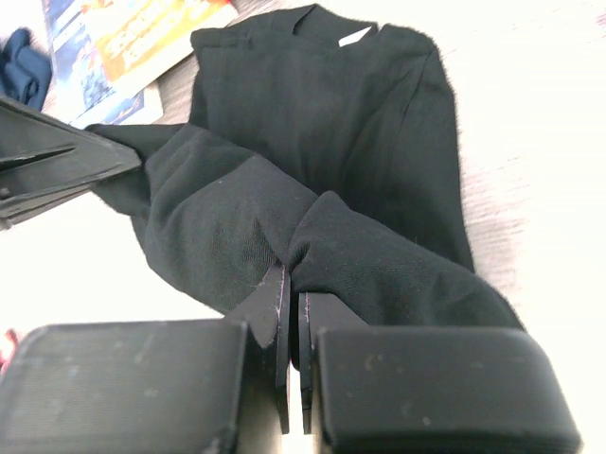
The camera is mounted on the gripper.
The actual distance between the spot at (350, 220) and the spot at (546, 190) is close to 15 cm.
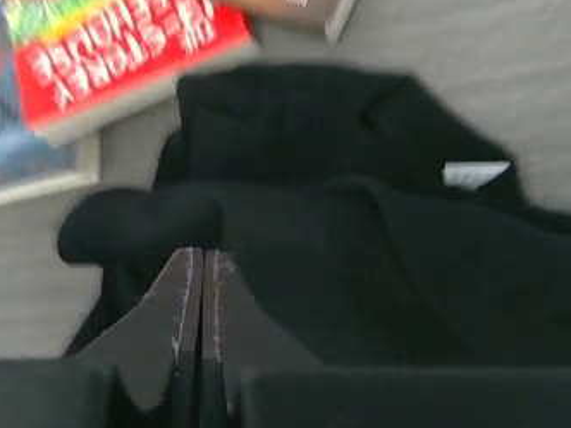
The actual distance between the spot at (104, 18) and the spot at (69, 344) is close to 18 cm.
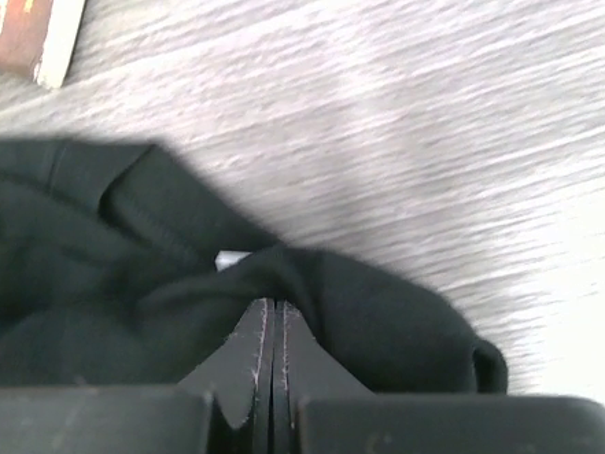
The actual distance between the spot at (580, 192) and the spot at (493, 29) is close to 5 cm.
